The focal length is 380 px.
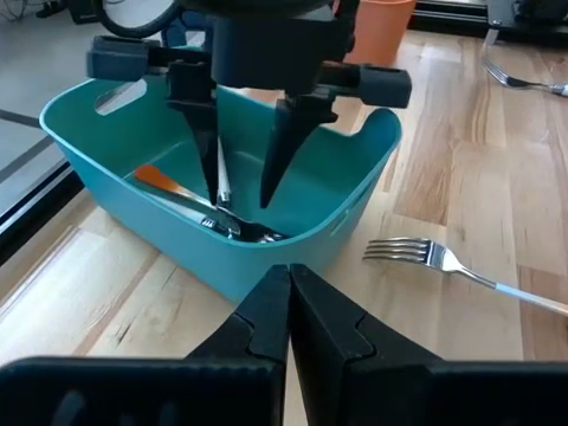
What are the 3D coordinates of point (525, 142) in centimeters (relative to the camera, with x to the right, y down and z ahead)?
(21.7, -6.3, 35.8)

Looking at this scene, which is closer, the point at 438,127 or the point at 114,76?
the point at 114,76

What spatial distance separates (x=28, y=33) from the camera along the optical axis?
2.804 m

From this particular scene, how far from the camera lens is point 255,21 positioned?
0.499 ft

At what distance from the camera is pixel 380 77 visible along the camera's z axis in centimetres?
21.9

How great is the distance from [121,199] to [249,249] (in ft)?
0.329

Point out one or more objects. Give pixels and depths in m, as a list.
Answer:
- orange-red handle (156, 179): 0.299 m

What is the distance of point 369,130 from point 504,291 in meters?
0.126

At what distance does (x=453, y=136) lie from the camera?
36.3 centimetres

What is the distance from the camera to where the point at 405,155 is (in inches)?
13.42

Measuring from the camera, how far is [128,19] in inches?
7.80

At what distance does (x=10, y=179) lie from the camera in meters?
1.618

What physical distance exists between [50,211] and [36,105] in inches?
88.81

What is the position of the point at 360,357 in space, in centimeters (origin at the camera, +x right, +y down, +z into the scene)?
(1.2, 2.2, 5.9)

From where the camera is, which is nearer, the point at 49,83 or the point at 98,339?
the point at 98,339

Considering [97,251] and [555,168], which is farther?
[555,168]

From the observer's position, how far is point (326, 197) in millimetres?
294

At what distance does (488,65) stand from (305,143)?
307 millimetres
